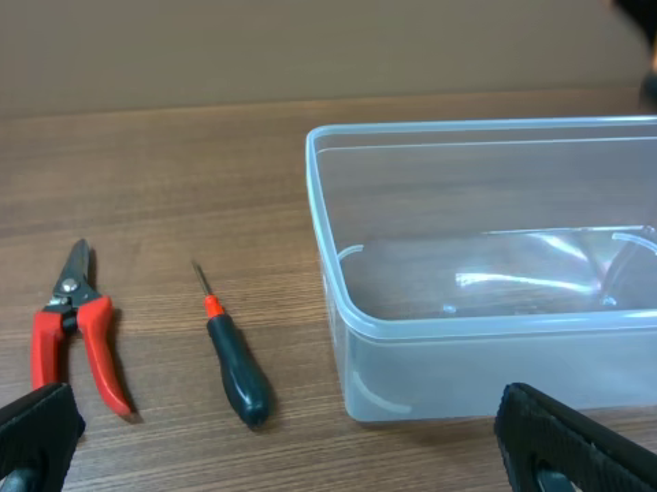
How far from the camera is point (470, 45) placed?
23.56 inches

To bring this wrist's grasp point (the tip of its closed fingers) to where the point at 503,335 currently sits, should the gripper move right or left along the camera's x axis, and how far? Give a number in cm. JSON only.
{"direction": "right", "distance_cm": 7.9}

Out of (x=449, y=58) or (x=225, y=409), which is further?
(x=449, y=58)

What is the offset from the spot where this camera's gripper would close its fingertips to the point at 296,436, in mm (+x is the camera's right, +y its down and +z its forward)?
(-9, 71, 148)

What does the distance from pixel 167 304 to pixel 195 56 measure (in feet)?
1.18

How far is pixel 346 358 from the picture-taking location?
0.20 metres

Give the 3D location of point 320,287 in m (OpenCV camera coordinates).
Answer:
(-0.006, 0.031, 0.330)

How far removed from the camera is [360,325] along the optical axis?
0.588 feet

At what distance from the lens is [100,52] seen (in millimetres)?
508

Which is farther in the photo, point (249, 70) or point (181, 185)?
point (249, 70)

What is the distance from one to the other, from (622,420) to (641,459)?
0.24 meters

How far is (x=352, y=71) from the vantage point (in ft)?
1.93

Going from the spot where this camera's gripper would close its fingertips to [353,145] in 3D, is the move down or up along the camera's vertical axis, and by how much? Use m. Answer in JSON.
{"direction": "up", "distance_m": 0.104}

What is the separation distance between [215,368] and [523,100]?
553 mm

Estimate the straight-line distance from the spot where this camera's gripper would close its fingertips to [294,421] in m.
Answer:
0.17

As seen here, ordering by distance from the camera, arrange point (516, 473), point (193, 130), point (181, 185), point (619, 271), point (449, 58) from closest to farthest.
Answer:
1. point (516, 473)
2. point (619, 271)
3. point (181, 185)
4. point (193, 130)
5. point (449, 58)

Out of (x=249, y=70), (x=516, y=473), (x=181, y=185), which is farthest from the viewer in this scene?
(x=249, y=70)

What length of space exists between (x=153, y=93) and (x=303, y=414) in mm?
468

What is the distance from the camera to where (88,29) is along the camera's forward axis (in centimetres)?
48.9

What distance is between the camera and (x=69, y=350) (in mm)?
274

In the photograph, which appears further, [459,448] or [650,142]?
[650,142]

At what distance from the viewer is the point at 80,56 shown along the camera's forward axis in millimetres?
505

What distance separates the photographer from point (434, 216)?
1.202 ft

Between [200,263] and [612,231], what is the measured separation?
1.148ft

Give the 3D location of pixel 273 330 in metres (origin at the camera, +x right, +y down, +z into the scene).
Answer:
(-0.038, 0.057, 0.297)

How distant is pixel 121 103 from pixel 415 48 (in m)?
0.39

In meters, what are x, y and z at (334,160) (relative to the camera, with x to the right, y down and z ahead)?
(0.004, -0.061, 0.317)
